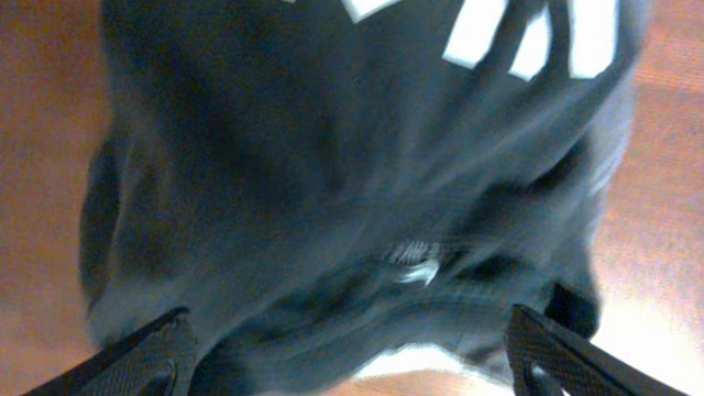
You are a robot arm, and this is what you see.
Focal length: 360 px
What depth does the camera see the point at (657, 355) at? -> About 27.5 centimetres.
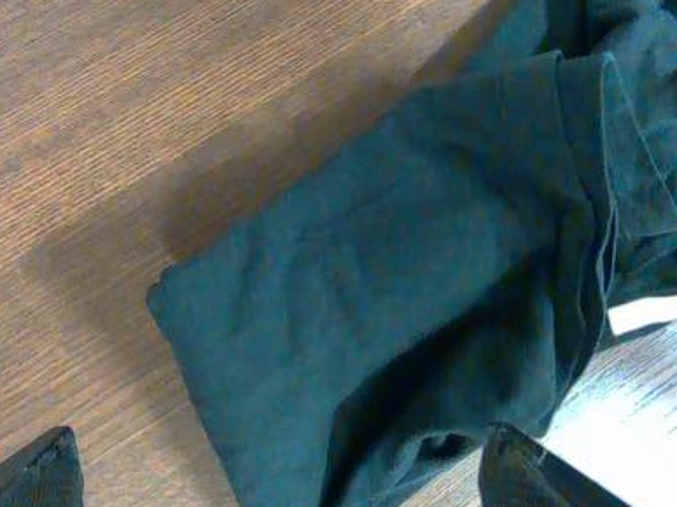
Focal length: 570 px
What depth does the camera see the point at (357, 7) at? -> About 30.3 centimetres.
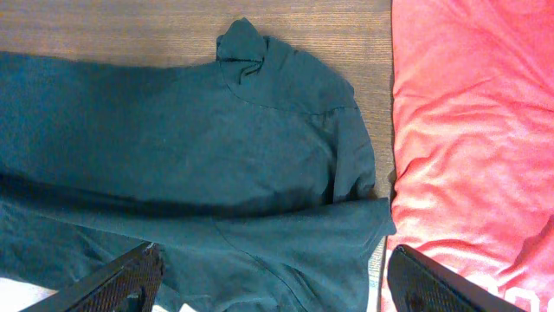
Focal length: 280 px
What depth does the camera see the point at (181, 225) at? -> About 34.6 centimetres.
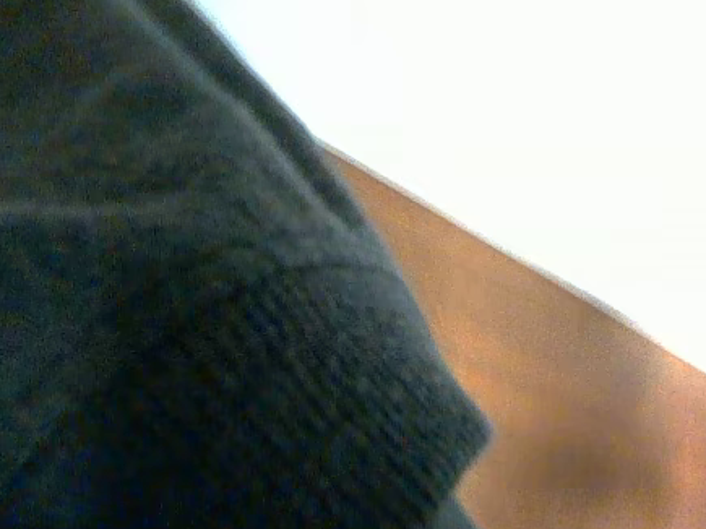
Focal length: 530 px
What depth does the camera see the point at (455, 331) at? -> About 42.0 centimetres.
